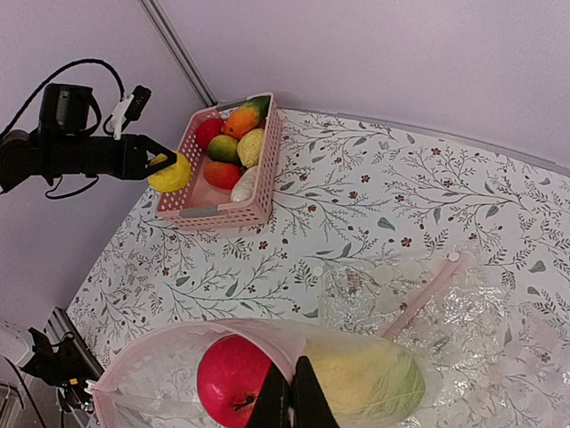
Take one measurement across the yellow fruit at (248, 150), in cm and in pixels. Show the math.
Real size ≈ 7.3 cm
Endpoints: (245, 166), (253, 129)
Size in pixels = √((253 - 245)² + (166 - 129)²) = 38 px
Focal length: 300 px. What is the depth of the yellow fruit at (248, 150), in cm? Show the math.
Distance = focal length · real size / size in pixels = 300 · 7.3 / 38 = 57.6 cm
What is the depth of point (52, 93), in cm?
28.7
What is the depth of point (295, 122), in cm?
66.7
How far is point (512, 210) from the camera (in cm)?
39.7
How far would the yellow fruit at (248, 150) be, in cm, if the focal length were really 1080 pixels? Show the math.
Distance = focal length · real size / size in pixels = 1080 · 7.3 / 38 = 207.5 cm
